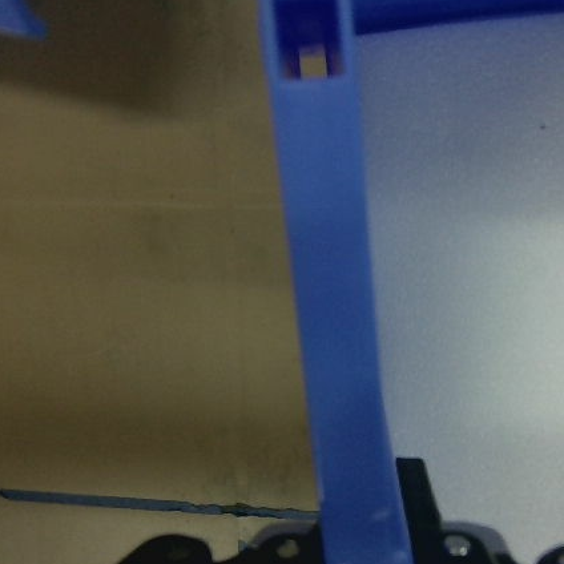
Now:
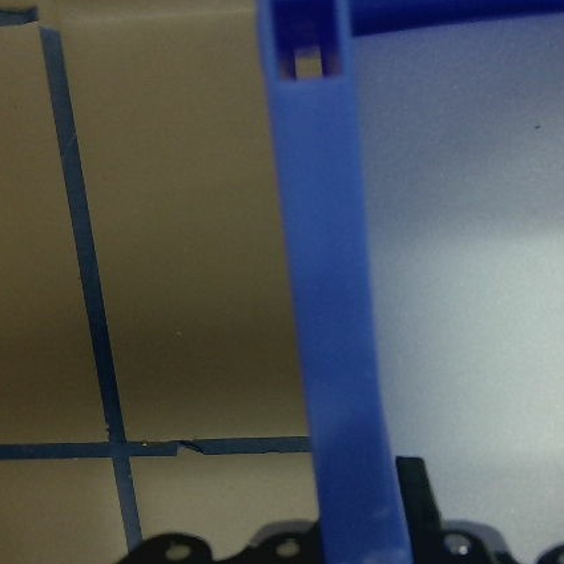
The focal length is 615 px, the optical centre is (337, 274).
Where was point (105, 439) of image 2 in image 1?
out of view
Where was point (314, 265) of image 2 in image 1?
moved
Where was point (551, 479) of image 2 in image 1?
out of view
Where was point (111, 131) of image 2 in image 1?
out of view
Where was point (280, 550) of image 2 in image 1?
on the gripper
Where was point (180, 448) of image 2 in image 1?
out of view
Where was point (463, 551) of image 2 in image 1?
on the gripper
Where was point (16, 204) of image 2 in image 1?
out of view
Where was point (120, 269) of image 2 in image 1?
out of view
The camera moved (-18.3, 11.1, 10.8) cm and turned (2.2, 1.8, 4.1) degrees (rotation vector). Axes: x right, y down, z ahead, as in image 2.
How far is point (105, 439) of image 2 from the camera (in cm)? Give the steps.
Match in image 1: out of view, so can't triangulate
Depth by eye ≈ 36.1 cm
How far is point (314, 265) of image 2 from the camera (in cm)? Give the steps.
Match in image 1: it moved, so can't triangulate
Depth by eye ≈ 8.3 cm
